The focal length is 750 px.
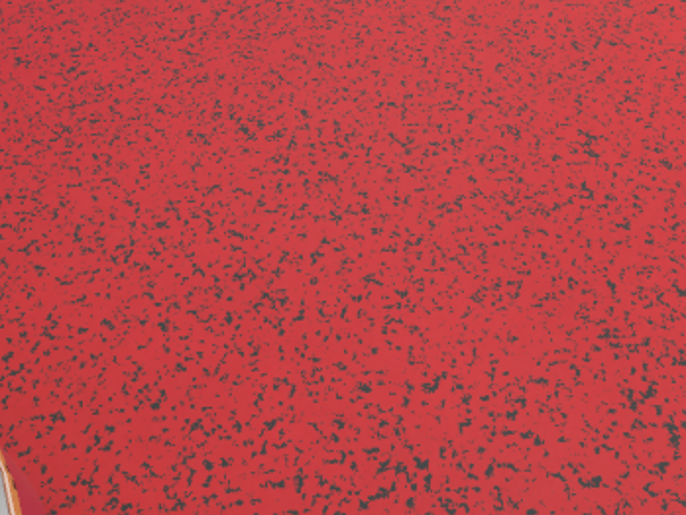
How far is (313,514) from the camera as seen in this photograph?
0.143m

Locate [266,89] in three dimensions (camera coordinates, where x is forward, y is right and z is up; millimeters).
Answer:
(214, -22, 48)

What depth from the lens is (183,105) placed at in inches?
8.27

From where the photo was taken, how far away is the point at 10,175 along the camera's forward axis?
0.193 meters

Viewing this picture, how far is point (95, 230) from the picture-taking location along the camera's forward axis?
0.183 metres

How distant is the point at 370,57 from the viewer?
22.3 centimetres

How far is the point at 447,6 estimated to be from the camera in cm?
23.9

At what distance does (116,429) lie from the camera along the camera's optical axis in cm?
15.2

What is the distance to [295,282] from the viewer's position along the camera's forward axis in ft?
0.572

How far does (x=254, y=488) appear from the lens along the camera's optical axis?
0.478 ft
